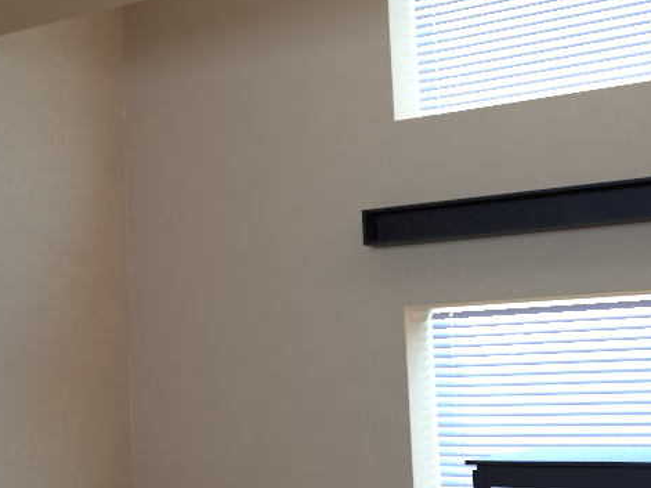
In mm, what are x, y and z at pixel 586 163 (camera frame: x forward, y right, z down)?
(7026, 1450, -450)

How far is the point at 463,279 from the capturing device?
24.0 ft

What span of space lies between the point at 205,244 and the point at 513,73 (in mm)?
2286

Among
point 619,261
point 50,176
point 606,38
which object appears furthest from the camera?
point 50,176

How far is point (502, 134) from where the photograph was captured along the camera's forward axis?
727cm

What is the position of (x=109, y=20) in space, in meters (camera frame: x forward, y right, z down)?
(8.58, -1.53, -1.59)

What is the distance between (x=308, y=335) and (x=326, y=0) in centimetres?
215

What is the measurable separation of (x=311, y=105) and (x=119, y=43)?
1667 millimetres

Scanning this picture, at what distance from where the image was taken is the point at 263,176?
8.03 m

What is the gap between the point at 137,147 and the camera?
855 cm

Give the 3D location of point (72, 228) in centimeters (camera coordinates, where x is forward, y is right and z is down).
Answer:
(802, -168, -10)

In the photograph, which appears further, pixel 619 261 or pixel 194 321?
pixel 194 321

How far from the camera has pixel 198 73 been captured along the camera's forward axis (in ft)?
27.4

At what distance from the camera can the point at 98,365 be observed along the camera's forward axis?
26.7ft

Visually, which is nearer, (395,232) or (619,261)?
(619,261)

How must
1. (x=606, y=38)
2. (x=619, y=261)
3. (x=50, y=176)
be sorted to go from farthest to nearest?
(x=50, y=176) → (x=606, y=38) → (x=619, y=261)

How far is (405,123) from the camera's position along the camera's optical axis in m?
7.57

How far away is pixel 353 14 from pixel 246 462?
2.95 metres

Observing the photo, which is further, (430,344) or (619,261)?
(430,344)

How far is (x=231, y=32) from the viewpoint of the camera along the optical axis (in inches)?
325

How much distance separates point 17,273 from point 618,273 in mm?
3563

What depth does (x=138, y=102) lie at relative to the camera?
858cm

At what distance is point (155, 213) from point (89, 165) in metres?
0.57
